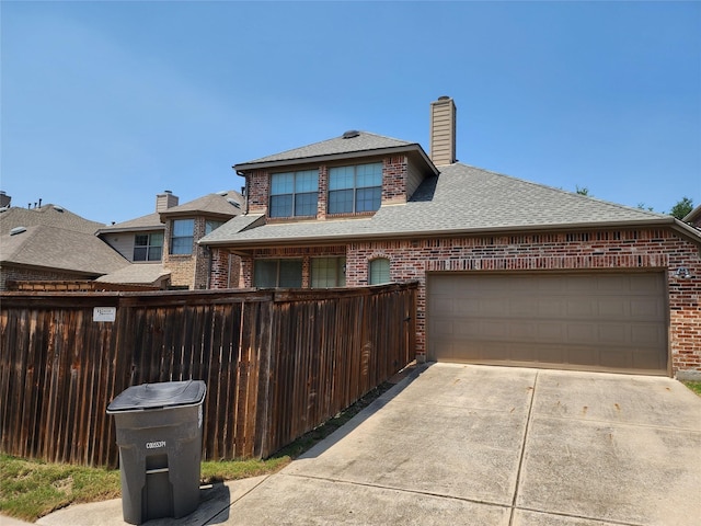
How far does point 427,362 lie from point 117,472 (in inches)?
291

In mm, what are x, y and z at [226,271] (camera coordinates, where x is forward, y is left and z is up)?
(14312, 4486, -296)

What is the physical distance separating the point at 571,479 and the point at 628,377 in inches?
229

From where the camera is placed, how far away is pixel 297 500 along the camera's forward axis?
3633 mm

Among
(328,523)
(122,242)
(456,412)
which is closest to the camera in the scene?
(328,523)

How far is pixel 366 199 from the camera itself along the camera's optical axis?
1285cm

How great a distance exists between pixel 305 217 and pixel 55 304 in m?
9.30

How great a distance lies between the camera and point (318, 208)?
13305 millimetres

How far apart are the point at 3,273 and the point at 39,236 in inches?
150

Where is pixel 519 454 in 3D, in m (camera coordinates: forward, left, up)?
(4.65, -1.98, -2.24)

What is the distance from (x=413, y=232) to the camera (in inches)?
402

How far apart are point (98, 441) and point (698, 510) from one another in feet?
19.1

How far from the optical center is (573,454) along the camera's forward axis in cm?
464

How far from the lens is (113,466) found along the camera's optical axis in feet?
14.1

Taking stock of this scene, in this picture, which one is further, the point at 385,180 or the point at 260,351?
the point at 385,180

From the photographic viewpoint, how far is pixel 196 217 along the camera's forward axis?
827 inches

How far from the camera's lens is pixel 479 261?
9.77m

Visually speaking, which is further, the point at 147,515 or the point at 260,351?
the point at 260,351

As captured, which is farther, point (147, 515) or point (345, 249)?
point (345, 249)

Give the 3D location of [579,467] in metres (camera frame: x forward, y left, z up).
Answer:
(4.30, -2.49, -2.21)

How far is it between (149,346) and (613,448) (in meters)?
5.58

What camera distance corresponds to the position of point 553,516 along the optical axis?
11.0 feet

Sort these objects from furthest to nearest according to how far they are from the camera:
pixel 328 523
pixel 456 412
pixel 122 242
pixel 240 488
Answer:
pixel 122 242, pixel 456 412, pixel 240 488, pixel 328 523
